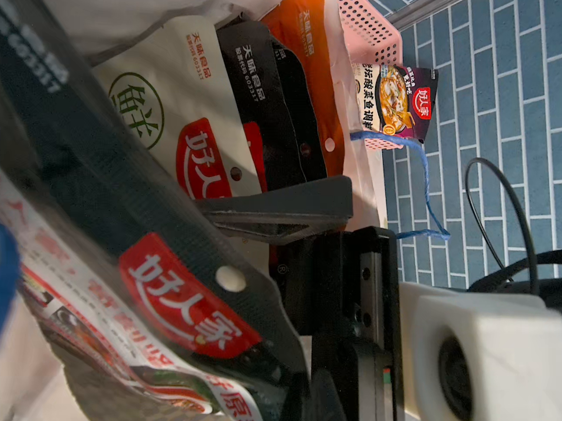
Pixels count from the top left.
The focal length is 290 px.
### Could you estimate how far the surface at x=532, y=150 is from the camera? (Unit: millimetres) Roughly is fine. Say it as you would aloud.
five hundred forty millimetres

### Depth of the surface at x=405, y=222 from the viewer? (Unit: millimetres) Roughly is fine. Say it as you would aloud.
seven hundred sixty-nine millimetres

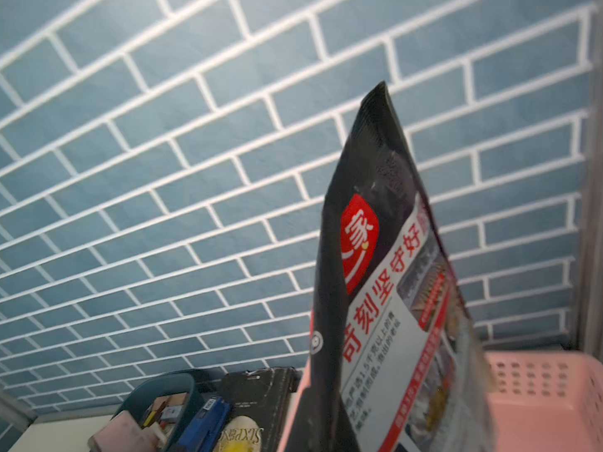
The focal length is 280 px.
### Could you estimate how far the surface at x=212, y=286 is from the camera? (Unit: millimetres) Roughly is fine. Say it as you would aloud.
four hundred forty-eight millimetres

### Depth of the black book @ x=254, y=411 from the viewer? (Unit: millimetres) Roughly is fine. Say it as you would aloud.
four hundred sixty-three millimetres

